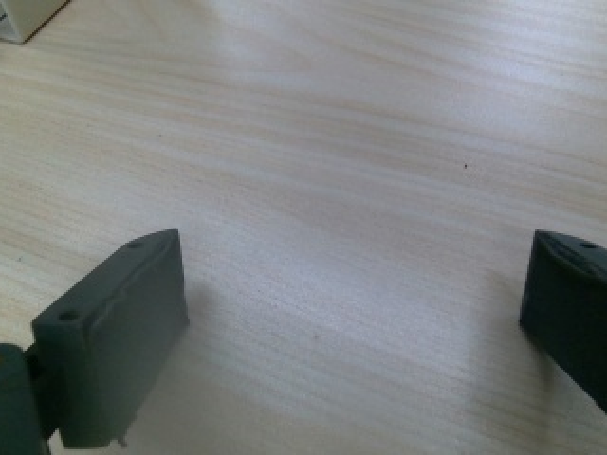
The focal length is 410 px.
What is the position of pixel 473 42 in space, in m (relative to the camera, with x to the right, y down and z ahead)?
(0.063, -0.069, 0.151)

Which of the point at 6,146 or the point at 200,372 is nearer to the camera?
the point at 200,372

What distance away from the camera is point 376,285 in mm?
107

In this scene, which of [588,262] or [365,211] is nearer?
[588,262]

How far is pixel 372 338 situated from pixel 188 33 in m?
0.130

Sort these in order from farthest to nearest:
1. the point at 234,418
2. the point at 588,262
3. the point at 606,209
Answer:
the point at 606,209 → the point at 234,418 → the point at 588,262

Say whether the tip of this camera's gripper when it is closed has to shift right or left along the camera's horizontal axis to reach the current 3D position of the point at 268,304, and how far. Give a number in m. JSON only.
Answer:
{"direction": "left", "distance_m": 0.022}

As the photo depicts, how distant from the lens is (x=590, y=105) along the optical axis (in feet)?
0.443

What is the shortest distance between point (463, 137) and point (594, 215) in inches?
1.72

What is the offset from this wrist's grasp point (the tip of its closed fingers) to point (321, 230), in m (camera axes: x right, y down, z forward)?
(-0.008, -0.006, 0.003)

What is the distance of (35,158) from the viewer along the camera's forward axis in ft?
0.423

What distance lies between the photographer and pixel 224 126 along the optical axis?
134mm

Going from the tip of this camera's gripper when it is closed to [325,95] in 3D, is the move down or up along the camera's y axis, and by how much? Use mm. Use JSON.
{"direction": "up", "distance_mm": 51}

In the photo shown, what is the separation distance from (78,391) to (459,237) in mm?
94

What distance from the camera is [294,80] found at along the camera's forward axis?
14.3cm

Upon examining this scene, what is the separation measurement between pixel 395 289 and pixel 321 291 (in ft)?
0.063

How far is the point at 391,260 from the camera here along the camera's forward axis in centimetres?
11.0

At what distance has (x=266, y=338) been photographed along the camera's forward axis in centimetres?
10.1

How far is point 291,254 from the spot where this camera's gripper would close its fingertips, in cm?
1.6

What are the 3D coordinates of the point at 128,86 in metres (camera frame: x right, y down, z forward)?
(-0.060, -0.049, 0.143)

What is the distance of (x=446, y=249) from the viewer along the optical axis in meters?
0.111

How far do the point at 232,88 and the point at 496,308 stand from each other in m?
0.107

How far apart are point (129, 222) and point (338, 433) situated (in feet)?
0.256

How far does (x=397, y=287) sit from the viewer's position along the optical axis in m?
0.106

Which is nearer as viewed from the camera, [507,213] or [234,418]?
[234,418]

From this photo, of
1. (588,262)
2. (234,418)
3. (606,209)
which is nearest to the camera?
(588,262)

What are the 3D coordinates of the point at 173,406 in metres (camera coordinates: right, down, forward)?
(-0.029, 0.041, 0.094)
